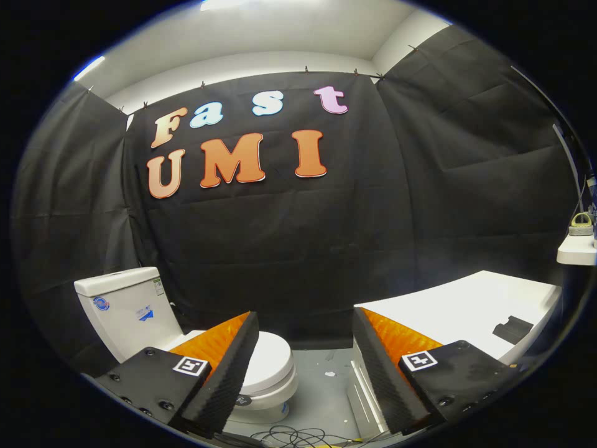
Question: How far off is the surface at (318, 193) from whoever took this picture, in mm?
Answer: About 1160 mm.

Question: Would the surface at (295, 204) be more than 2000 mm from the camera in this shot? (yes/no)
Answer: No.

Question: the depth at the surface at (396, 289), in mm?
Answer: About 1144 mm.

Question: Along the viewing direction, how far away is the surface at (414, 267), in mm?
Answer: About 1114 mm.

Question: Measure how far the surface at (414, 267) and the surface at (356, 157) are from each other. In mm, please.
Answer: About 887 mm.

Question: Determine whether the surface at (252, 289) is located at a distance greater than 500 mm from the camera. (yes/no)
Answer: Yes.

